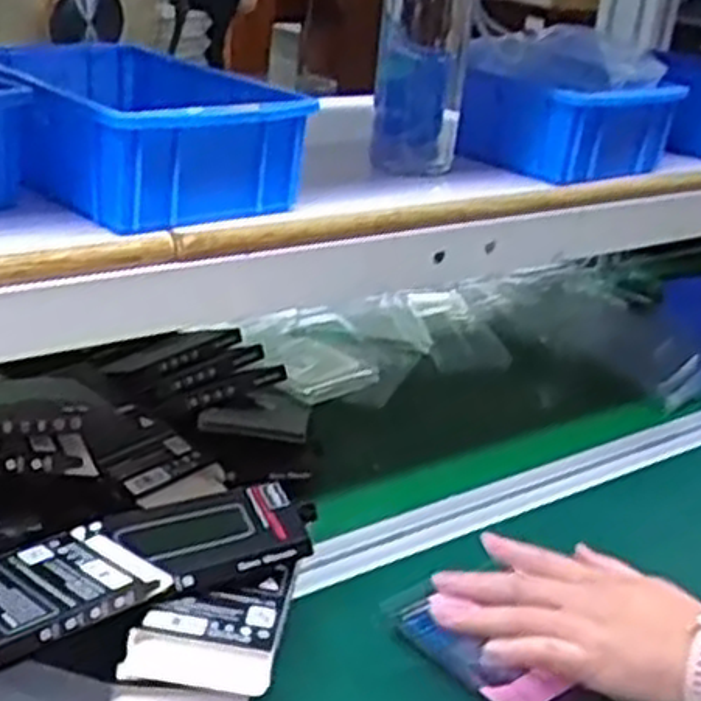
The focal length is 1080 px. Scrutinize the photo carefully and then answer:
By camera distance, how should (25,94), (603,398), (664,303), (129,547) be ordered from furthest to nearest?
1. (664,303)
2. (603,398)
3. (129,547)
4. (25,94)

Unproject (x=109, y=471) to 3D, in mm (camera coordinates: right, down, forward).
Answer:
(-154, 78, 685)

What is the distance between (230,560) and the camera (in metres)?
0.600

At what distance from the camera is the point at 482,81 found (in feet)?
2.620

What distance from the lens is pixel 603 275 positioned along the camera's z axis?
1.336m

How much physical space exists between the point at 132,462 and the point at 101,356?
0.402ft

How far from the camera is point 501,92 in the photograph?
78.7 cm

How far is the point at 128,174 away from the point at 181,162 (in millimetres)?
28

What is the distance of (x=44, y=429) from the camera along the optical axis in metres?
0.646

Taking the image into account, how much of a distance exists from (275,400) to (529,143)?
276 millimetres

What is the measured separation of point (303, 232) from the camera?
625 millimetres

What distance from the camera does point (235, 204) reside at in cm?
60.0

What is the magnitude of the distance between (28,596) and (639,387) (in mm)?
651

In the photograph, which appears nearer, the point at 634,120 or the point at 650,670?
the point at 650,670

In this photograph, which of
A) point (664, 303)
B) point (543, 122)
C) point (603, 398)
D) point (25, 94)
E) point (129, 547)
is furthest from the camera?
point (664, 303)

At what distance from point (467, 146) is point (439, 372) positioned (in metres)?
0.261

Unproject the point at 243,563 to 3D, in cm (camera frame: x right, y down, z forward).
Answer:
(-6.0, 11.9, 59.7)

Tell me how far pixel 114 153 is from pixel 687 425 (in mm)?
571

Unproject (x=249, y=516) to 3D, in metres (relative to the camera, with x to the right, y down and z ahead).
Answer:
(-0.060, 0.098, 0.635)

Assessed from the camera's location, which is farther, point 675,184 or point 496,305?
point 496,305

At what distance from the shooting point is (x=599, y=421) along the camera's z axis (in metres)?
1.028

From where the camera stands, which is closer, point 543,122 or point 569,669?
point 569,669

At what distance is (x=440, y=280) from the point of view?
112.5 cm
